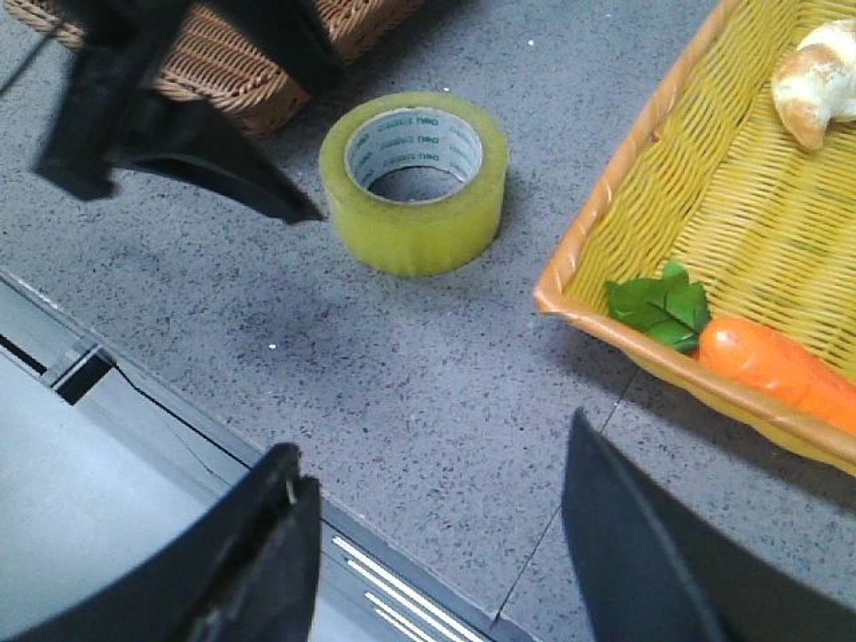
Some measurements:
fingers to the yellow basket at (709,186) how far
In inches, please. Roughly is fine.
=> The gap from the gripper tips to the yellow basket at (709,186) is around 14 in.
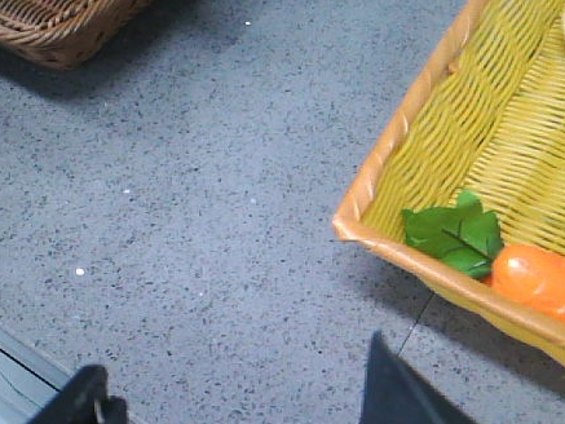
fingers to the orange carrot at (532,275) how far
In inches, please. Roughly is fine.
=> The gap from the gripper tips to the orange carrot at (532,275) is around 9 in.
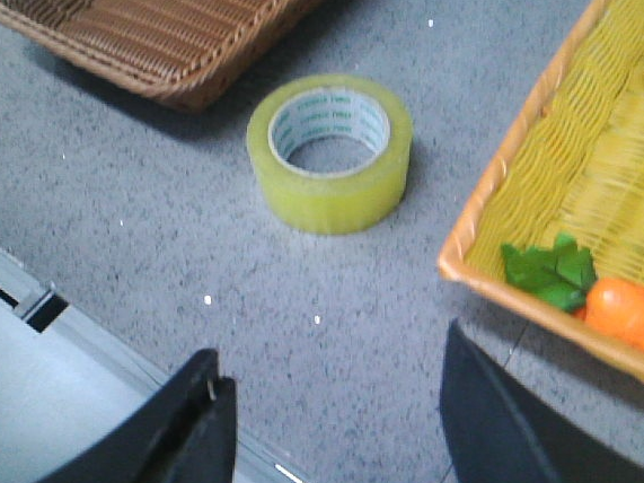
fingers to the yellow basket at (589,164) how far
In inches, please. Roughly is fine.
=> The gap from the gripper tips to the yellow basket at (589,164) is around 13 in.
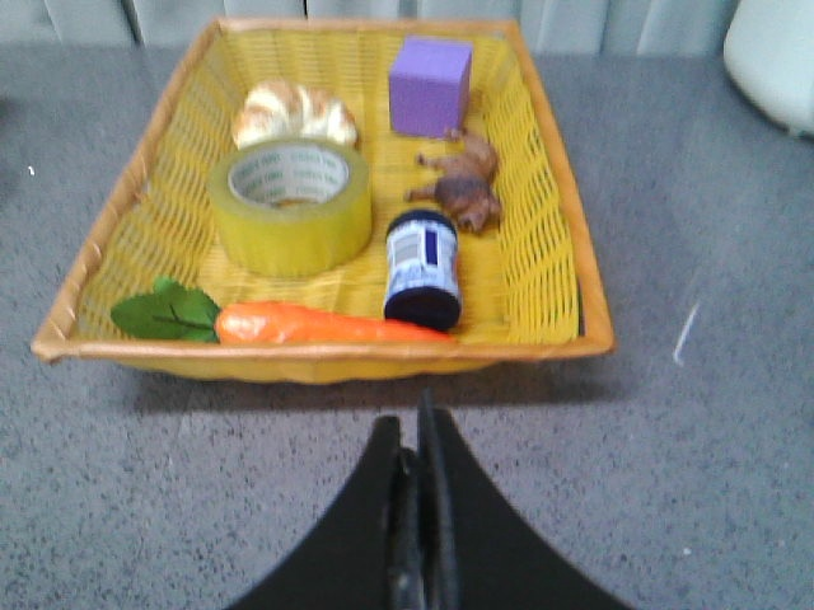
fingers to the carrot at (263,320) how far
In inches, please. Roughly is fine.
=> The gap from the gripper tips to the carrot at (263,320) is around 10 in.
